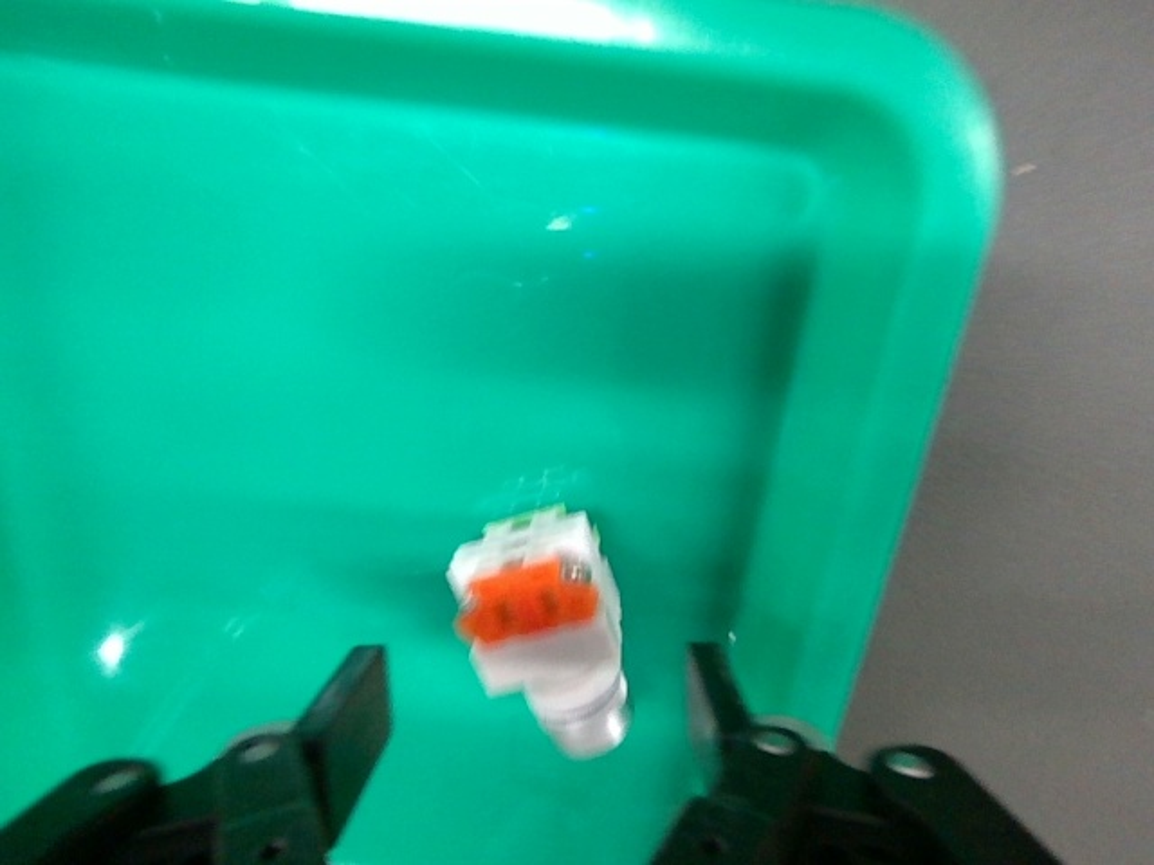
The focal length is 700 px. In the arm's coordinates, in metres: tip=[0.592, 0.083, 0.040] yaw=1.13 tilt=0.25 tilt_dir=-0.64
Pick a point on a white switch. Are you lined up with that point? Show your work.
White switch: pixel (538, 622)
Going straight down, the gripper lands at: (544, 665)
Gap right in the picture ≈ -0.001 m
Gap up in the picture ≈ 0.013 m
Picture right, in the arm's axes = (cos(yaw), sin(yaw)) = (cos(1.13), sin(1.13)) = (0.427, 0.904)
Picture up, in the arm's axes = (-sin(yaw), cos(yaw)) = (-0.904, 0.427)
Move = gap right × picture right + gap up × picture up = -0.001 × (0.427, 0.904) + 0.013 × (-0.904, 0.427) = (-0.012, 0.005) m
Goal = tip + move = (0.592, 0.083) + (-0.012, 0.005) = (0.580, 0.088) m
Length of the move = √((-0.012)² + 0.005²) = 0.013 m
Lined up (within 0.02 m)? 0.013 < 0.02, so yes
